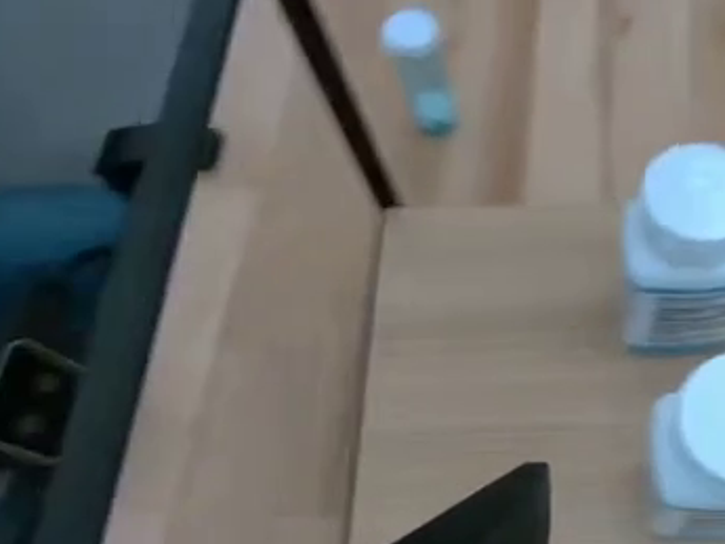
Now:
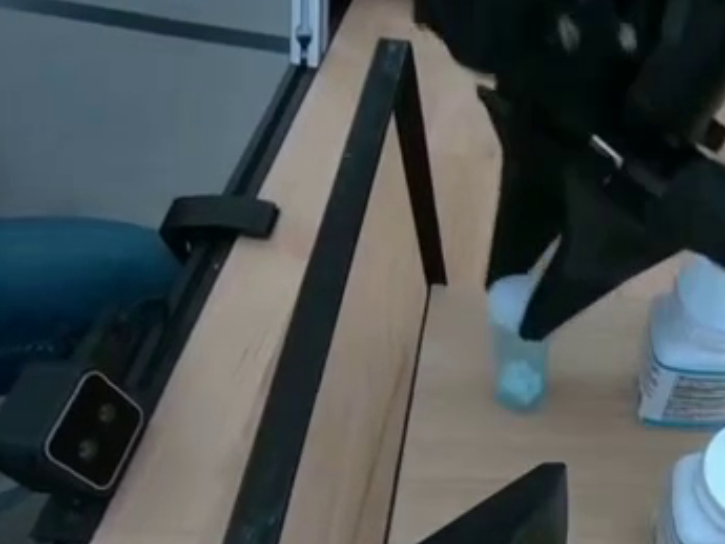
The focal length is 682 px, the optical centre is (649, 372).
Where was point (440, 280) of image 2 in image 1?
[393, 202]
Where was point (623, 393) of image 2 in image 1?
[603, 316]
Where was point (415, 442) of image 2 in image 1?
[374, 392]
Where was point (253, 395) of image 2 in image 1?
[213, 348]
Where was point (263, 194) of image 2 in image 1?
[211, 121]
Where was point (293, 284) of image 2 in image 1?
[246, 220]
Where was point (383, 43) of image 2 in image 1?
out of view
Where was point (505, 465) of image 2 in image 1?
[475, 411]
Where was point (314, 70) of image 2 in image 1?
out of view
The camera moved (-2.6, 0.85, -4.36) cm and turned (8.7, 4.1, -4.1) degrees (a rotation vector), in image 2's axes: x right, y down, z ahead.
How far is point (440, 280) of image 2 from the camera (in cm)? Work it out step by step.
Match in image 1: (393, 202)
Lens distortion: small
Without the rotation = (393, 202) rotated by (-8.7, -4.1, 4.1) degrees = (353, 286)
Shift in x = 353 - 440 = -87 px
Pixels from centre = 353 - 649 = -296 px
Depth = (focal length * move right - pixels from centre * move ahead) / shift = (682 * (-2.6) - (-296) * (-4.36)) / (-87) = (-1773.2 - 1290.56) / (-87) = -3063.76 / (-87) = 35.2 cm
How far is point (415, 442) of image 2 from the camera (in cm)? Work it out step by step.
Match in image 1: (374, 392)
Lens distortion: small
Without the rotation = (374, 392) rotated by (-8.7, -4.1, 4.1) degrees = (306, 477)
Shift in x = 306 - 415 = -109 px
Pixels from centre = 306 - 649 = -343 px
Depth = (focal length * move right - pixels from centre * move ahead) / shift = (682 * (-2.6) - (-343) * (-4.36)) / (-109) = (-1773.2 - 1495.48) / (-109) = -3268.68 / (-109) = 30.0 cm
